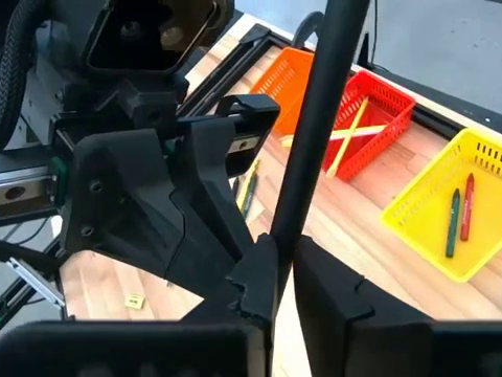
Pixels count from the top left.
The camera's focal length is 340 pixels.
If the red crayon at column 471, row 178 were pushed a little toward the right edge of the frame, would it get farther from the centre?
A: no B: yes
B
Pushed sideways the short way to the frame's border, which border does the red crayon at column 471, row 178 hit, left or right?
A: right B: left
A
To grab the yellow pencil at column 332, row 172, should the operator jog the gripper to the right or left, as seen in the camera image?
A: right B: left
A
